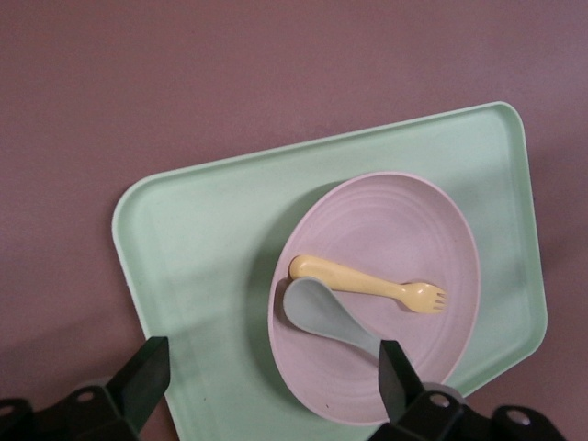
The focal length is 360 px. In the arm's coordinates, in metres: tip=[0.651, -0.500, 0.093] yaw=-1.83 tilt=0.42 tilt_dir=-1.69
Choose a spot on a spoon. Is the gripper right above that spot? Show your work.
Spoon: pixel (313, 308)
Spot straight below the gripper: (228, 310)
Offset right in the picture: about 0.056 m
Offset up in the picture: about -0.001 m
Picture right, in the arm's axes = (cos(yaw), sin(yaw)) = (cos(-1.83), sin(-1.83)) = (-0.256, -0.967)
Picture up, in the arm's axes = (-sin(yaw), cos(yaw)) = (0.967, -0.256)
Move = offset right * picture right + offset up * picture up = 0.056 * (-0.256, -0.967) + (-0.001) * (0.967, -0.256) = (-0.015, -0.054) m
New position = tip + move = (0.651, -0.500) + (-0.015, -0.054) = (0.636, -0.554) m
Distance to move = sqrt((-0.015)^2 + (-0.054)^2) = 0.056 m
Lined up (within 0.02 m)? 0.056 >= 0.02, so no
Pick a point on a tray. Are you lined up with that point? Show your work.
Tray: pixel (200, 231)
Spot straight below the gripper: (228, 310)
Offset right in the picture: about -0.018 m
Offset up in the picture: about 0.055 m
Picture right, in the arm's axes = (cos(yaw), sin(yaw)) = (cos(-1.83), sin(-1.83)) = (-0.256, -0.967)
Picture up, in the arm's axes = (-sin(yaw), cos(yaw)) = (0.967, -0.256)
Move = offset right * picture right + offset up * picture up = -0.018 * (-0.256, -0.967) + 0.055 * (0.967, -0.256) = (0.058, 0.003) m
New position = tip + move = (0.651, -0.500) + (0.058, 0.003) = (0.709, -0.497) m
Distance to move = sqrt(0.058^2 + 0.003^2) = 0.058 m
Lined up (within 0.02 m)? 0.058 >= 0.02, so no
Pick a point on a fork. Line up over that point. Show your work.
Fork: pixel (421, 298)
Spot straight below the gripper: (228, 310)
Offset right in the picture: about 0.156 m
Offset up in the picture: about -0.005 m, after correcting for the viewing angle (in raw pixels, the point is above the landing spot)
Picture right, in the arm's axes = (cos(yaw), sin(yaw)) = (cos(-1.83), sin(-1.83)) = (-0.256, -0.967)
Picture up, in the arm's axes = (-sin(yaw), cos(yaw)) = (0.967, -0.256)
Move = offset right * picture right + offset up * picture up = 0.156 * (-0.256, -0.967) + (-0.005) * (0.967, -0.256) = (-0.045, -0.150) m
New position = tip + move = (0.651, -0.500) + (-0.045, -0.150) = (0.606, -0.650) m
Distance to move = sqrt((-0.045)^2 + (-0.150)^2) = 0.157 m
Lined up before moving (within 0.02 m)? 0.157 >= 0.02, so no
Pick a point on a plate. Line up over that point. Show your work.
Plate: pixel (390, 225)
Spot straight below the gripper: (228, 310)
Offset right in the picture: about 0.131 m
Offset up in the picture: about 0.055 m
Picture right, in the arm's axes = (cos(yaw), sin(yaw)) = (cos(-1.83), sin(-1.83)) = (-0.256, -0.967)
Picture up, in the arm's axes = (-sin(yaw), cos(yaw)) = (0.967, -0.256)
Move = offset right * picture right + offset up * picture up = 0.131 * (-0.256, -0.967) + 0.055 * (0.967, -0.256) = (0.020, -0.141) m
New position = tip + move = (0.651, -0.500) + (0.020, -0.141) = (0.671, -0.641) m
Distance to move = sqrt(0.020^2 + (-0.141)^2) = 0.142 m
Lined up before moving (within 0.02 m)? 0.142 >= 0.02, so no
